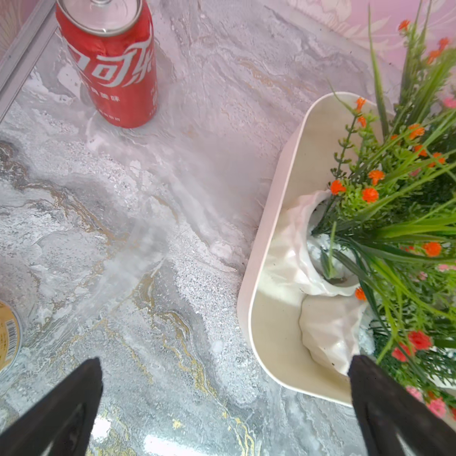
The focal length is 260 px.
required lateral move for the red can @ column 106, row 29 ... Left
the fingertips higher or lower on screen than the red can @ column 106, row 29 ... Lower
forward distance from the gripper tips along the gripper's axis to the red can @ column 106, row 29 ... 14 centimeters
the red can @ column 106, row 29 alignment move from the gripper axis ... Left: 8 centimeters; up: 12 centimeters
